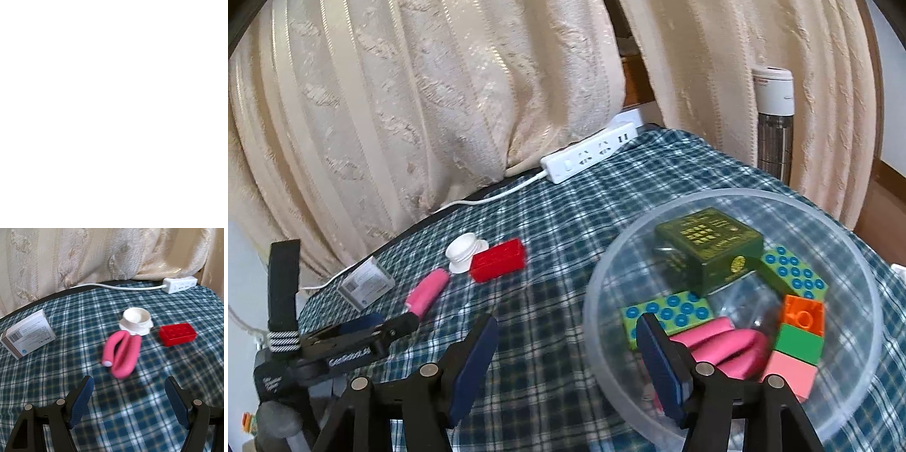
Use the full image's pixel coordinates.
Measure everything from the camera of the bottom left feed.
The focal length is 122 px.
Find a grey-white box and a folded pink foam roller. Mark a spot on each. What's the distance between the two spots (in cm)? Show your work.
Grey-white box: at (29, 333), depth ≈ 14.9 cm
Folded pink foam roller: at (122, 354), depth ≈ 16.3 cm
Difference across the image ≈ 15.9 cm
Depth difference = 16.3 - 14.9 = 1.4 cm
Total distance = √(difference across the image² + depth difference²) = √(15.9² + 1.4²) = 16.0 cm
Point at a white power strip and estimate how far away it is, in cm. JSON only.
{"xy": [180, 285], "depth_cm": 33.0}
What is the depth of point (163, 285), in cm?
31.3
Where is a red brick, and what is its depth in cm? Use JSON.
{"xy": [177, 334], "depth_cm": 19.1}
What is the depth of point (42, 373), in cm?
15.3
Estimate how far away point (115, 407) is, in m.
0.13
